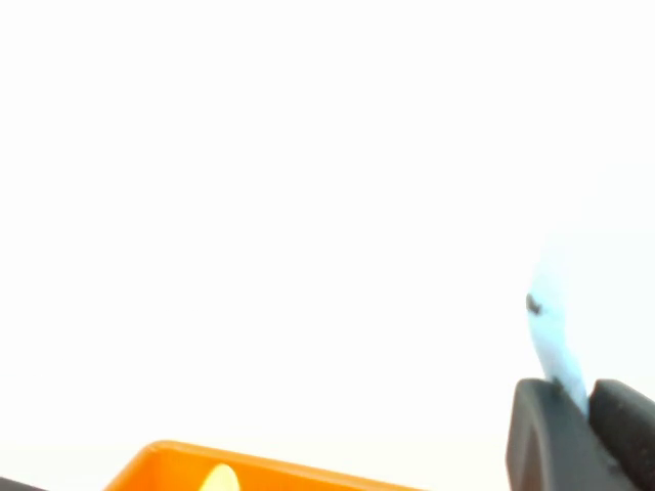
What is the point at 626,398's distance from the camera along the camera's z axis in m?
0.106

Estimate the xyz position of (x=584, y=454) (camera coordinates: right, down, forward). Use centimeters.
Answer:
(3.6, 2.7, 8.8)

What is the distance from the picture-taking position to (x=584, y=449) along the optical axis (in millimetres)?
89

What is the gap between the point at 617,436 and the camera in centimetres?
10.4

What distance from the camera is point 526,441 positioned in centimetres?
10.5

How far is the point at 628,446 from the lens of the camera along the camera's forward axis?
0.332ft

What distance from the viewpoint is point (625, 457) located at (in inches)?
4.01

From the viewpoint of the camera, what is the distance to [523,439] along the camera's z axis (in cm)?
10.8

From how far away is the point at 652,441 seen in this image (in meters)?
0.095

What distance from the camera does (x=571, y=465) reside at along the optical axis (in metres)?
0.085
